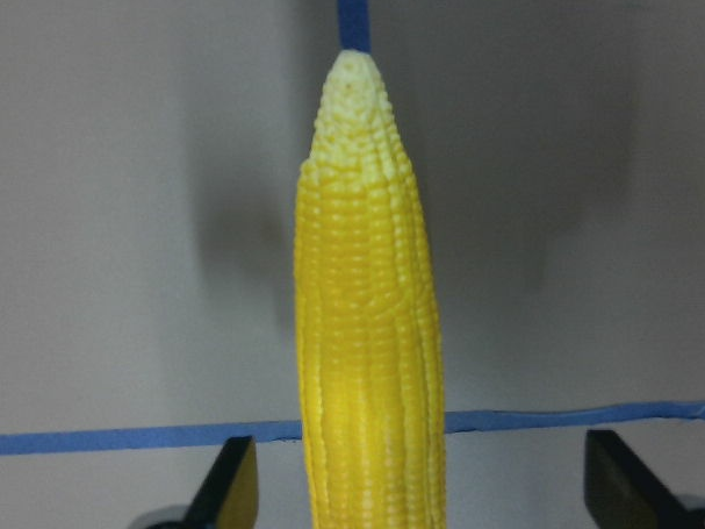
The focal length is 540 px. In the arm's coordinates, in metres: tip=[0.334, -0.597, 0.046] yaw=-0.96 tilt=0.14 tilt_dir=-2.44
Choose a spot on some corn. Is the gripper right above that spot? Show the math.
Corn: pixel (367, 314)
Going straight down, the gripper lands at: (414, 429)
Offset right in the image ≈ -0.014 m
Offset up in the image ≈ 0.040 m
Image right, in the arm's axes = (cos(yaw), sin(yaw)) = (cos(-0.96), sin(-0.96)) = (0.574, -0.819)
Image up, in the arm's axes = (-sin(yaw), cos(yaw)) = (0.819, 0.574)
Move = offset right × image right + offset up × image up = -0.014 × (0.574, -0.819) + 0.040 × (0.819, 0.574) = (0.025, 0.034) m
Goal = tip + move = (0.334, -0.597) + (0.025, 0.034) = (0.359, -0.563) m
Length of the move = √(0.025² + 0.034²) = 0.042 m
Lined up (within 0.02 m)? 0.042 ≥ 0.02, so no
